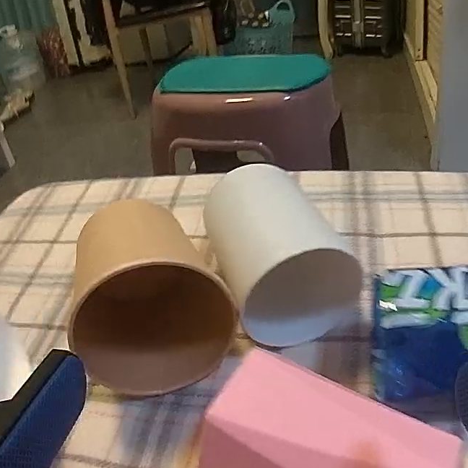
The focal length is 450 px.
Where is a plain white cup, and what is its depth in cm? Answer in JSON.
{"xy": [279, 270], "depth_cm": 21.7}
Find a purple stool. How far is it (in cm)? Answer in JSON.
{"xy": [243, 112], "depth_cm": 68.6}
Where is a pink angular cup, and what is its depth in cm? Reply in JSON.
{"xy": [331, 456], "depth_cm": 14.5}
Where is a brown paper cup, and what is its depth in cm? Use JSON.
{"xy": [150, 299], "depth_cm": 28.5}
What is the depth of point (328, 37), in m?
2.164
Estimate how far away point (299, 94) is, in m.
0.688
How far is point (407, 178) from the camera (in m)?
0.370
